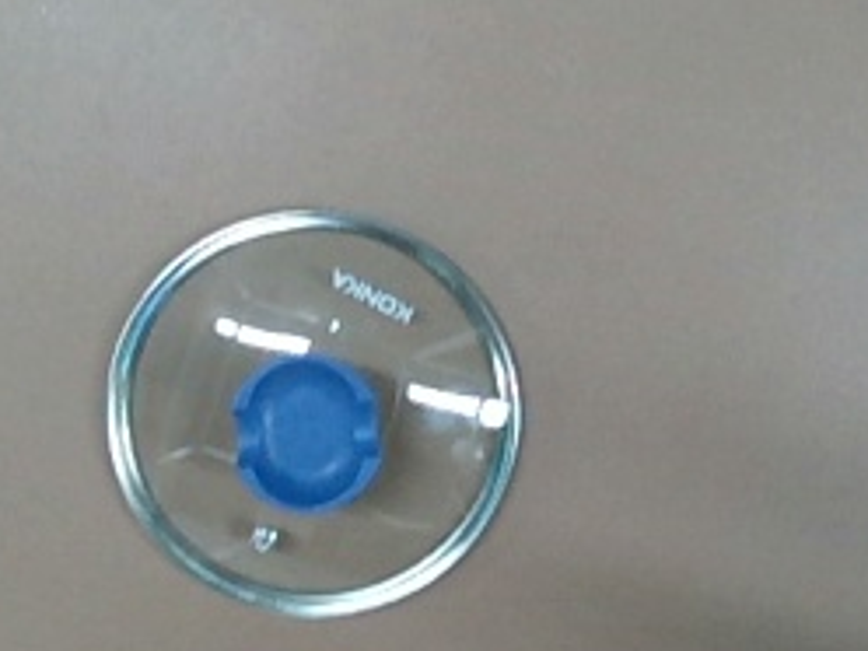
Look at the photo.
Prompt: I'm curious how wide the lid at <320, 414> is. Answer in meters. Tell me briefly.
Response: Width-wise, the lid at <320, 414> comes in at 0.173 m.

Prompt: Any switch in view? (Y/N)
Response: N

